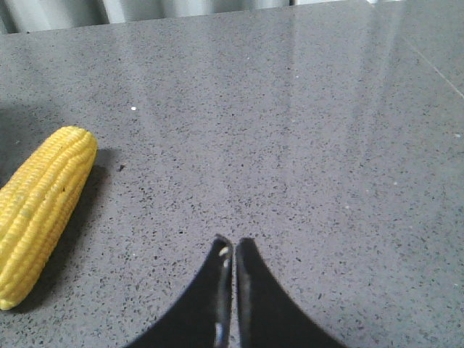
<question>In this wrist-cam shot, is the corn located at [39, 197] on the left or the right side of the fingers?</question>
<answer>Left.</answer>
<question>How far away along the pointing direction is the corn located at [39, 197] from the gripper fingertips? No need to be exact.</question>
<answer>127 millimetres.</answer>
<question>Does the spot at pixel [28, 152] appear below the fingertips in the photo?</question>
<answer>No.</answer>
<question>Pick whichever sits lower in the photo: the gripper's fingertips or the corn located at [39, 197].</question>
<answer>The gripper's fingertips.</answer>
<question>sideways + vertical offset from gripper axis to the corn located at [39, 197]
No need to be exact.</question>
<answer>133 millimetres left; 36 millimetres down.</answer>
